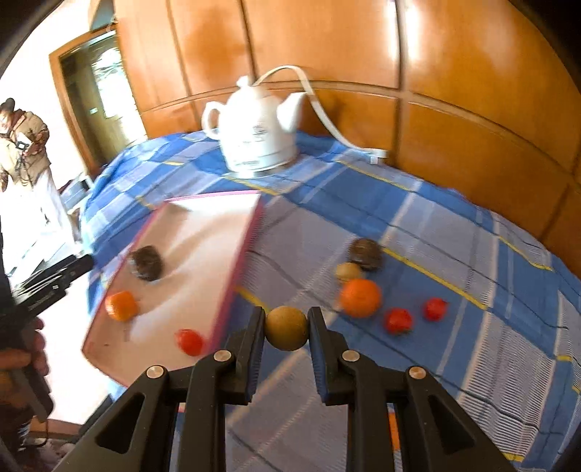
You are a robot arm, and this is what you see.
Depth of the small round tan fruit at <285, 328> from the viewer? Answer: About 10.5 centimeters.
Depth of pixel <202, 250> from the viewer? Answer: About 29.4 centimeters.
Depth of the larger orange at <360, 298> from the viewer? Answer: About 19.3 centimeters.
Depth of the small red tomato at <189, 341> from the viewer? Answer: About 18.6 centimeters.
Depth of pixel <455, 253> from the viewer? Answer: About 24.3 centimeters.
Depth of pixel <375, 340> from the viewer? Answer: About 19.5 centimeters.
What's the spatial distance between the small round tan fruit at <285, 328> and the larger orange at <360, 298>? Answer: About 11.2 centimeters.
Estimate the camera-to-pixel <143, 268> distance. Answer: About 25.4 centimeters.
